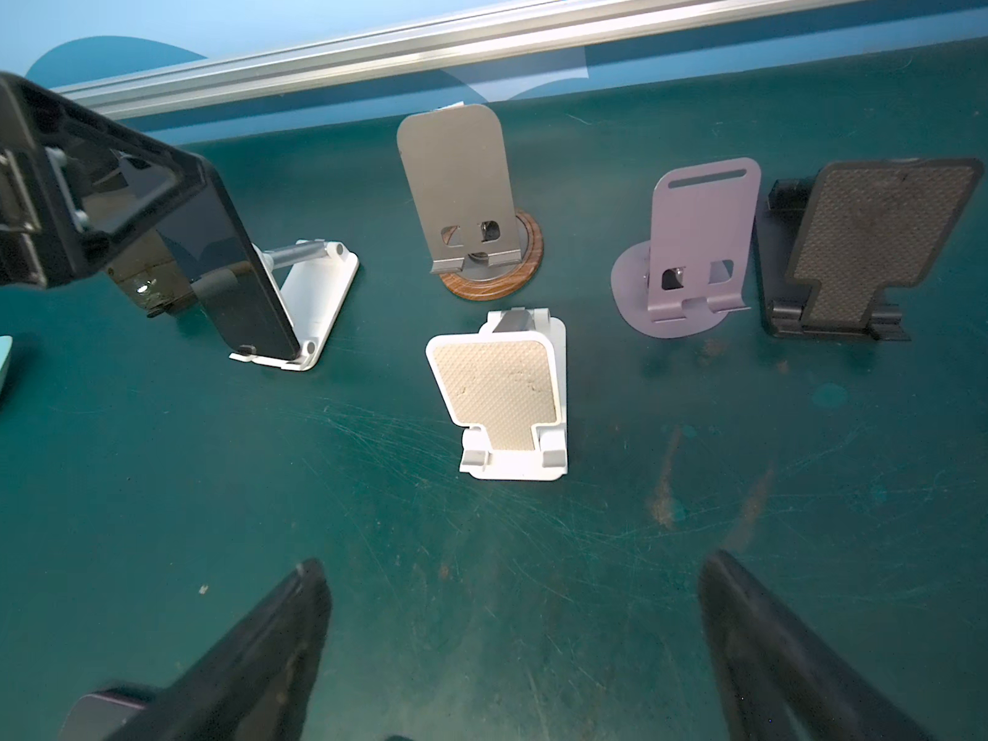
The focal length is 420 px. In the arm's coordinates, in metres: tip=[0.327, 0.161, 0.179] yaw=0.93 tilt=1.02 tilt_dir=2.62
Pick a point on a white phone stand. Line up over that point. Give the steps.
White phone stand: at (320, 301)
Going straight down, the gripper lands at: (559, 593)
Gap right in the picture ≈ -0.188 m
Gap up in the picture ≈ 0.209 m
Picture right, in the arm's axes = (cos(yaw), sin(yaw)) = (cos(0.93), sin(0.93)) = (0.598, 0.802)
Picture up, in the arm's axes = (-sin(yaw), cos(yaw)) = (-0.802, 0.598)
Move = gap right · picture right + gap up · picture up = -0.188 · (0.598, 0.802) + 0.209 · (-0.802, 0.598) = (-0.280, -0.026) m
Target = tip + move = (0.327, 0.161) + (-0.280, -0.026) = (0.047, 0.135) m
Distance to move = √((-0.280)² + (-0.026)²) = 0.281 m
Already lined up (within 0.02 m)? 0.281 ≥ 0.02, so no
